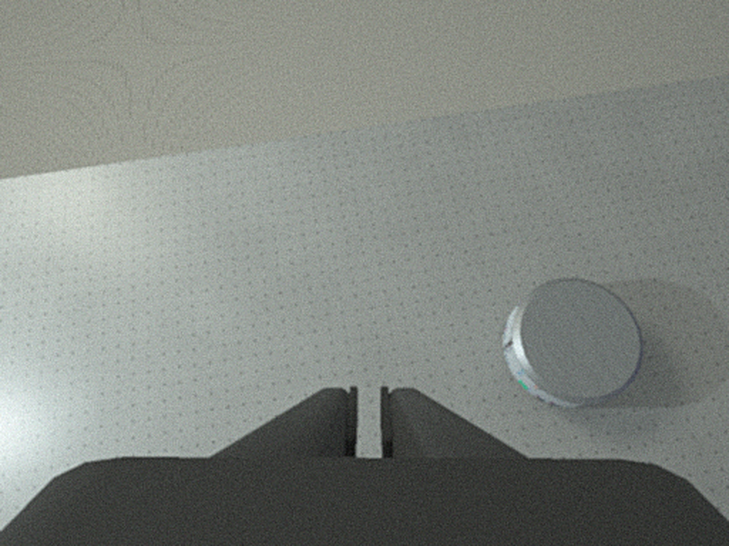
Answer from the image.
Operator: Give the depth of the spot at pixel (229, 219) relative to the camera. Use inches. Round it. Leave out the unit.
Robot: 16
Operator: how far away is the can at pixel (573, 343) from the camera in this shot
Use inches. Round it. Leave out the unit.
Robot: 13
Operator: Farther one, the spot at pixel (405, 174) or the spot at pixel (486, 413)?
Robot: spot at pixel (405, 174)
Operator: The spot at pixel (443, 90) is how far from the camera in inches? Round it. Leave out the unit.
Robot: 55
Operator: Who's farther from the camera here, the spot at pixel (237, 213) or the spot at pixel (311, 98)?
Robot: spot at pixel (311, 98)
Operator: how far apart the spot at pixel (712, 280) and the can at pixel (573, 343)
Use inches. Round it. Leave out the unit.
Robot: 5
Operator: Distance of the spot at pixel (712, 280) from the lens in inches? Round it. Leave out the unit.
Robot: 15
